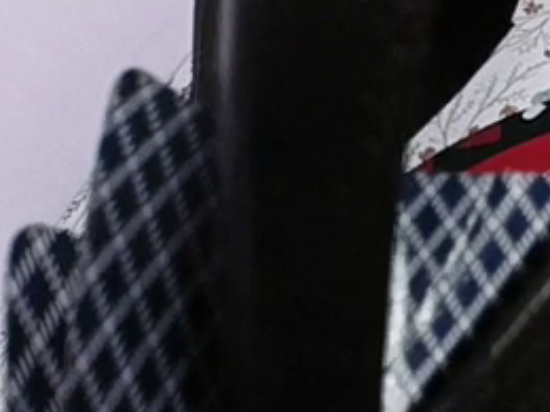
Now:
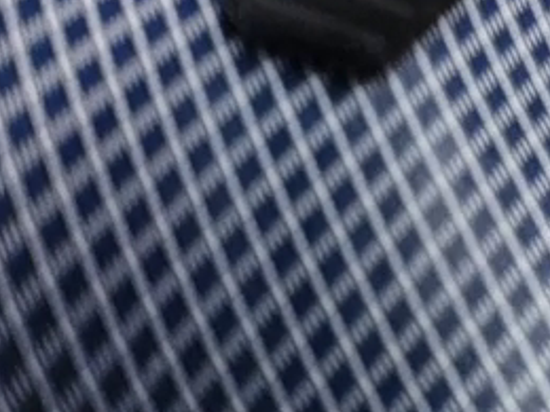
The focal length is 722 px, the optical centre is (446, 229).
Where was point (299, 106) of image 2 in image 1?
moved
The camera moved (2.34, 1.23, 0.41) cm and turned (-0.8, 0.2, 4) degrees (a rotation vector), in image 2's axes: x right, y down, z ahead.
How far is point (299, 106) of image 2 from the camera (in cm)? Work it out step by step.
In image 1: it moved, so can't triangulate
Depth ≈ 5.5 cm
